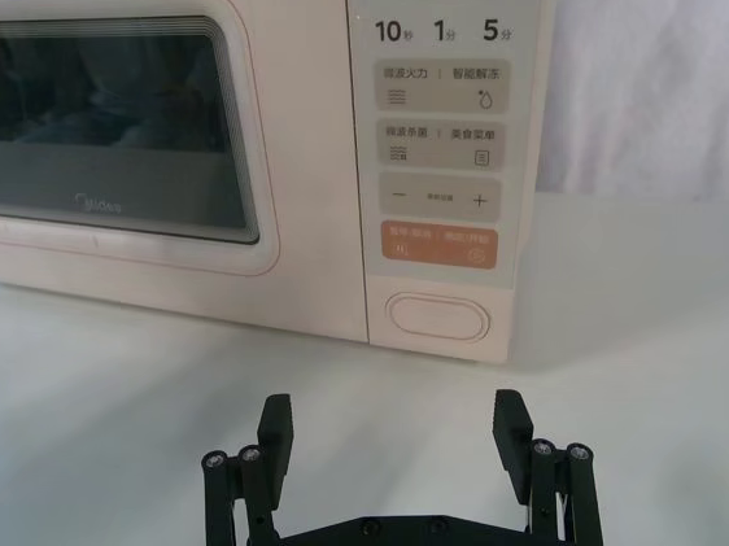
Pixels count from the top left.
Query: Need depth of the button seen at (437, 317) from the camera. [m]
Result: 0.279 meters from the camera.
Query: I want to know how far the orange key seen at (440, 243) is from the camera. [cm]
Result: About 25.6 centimeters from the camera.
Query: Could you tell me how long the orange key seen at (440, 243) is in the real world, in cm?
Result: I'd say 5.8 centimeters.
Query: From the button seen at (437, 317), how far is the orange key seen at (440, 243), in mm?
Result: About 47 millimeters.
